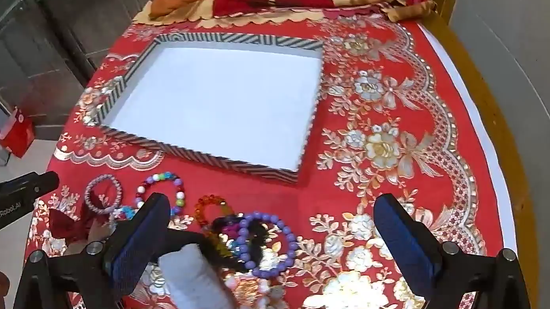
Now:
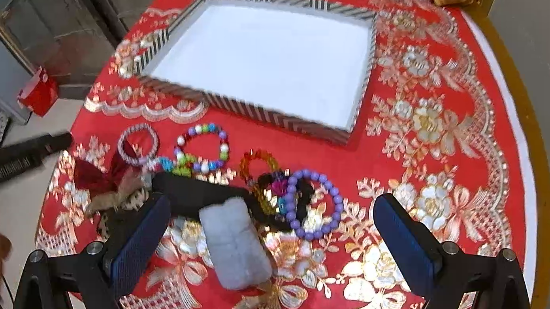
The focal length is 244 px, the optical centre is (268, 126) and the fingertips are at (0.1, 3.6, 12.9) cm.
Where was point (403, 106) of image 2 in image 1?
[355, 135]
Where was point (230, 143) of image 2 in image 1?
[185, 190]
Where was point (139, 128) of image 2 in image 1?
[103, 177]
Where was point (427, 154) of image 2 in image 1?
[383, 182]
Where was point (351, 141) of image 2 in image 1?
[301, 179]
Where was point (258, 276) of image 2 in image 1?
out of view
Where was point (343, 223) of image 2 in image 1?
[299, 260]
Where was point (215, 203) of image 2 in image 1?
[173, 250]
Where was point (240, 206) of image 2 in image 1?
[196, 251]
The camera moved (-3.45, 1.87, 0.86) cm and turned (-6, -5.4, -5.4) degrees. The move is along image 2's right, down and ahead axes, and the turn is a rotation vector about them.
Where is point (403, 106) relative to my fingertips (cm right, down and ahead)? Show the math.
Match in image 1: (355, 135)
Lens distortion: too large to triangulate
Estimated depth ~ 28.0 cm
Right of the camera ~ 17.5 cm
Down from the camera ~ -2.6 cm
Offset = (right, down, depth) - fingertips = (17.5, -2.6, 28.0) - (0.1, 3.6, 12.9) = (17.4, -6.2, 15.1) cm
Between the fingers? no
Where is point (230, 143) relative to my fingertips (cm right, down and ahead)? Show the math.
Match in image 1: (185, 190)
Lens distortion: too large to triangulate
Estimated depth ~ 28.6 cm
Right of the camera = (x - centre x) * depth / focal length = (230 - 268) * 28.6 / 244 = -4.5 cm
Down from the camera = (y - centre y) * depth / focal length = (143 - 126) * 28.6 / 244 = 2.0 cm
Offset = (right, down, depth) - fingertips = (-4.5, 2.0, 28.6) - (0.1, 3.6, 12.9) = (-4.6, -1.6, 15.7) cm
Between the fingers? no
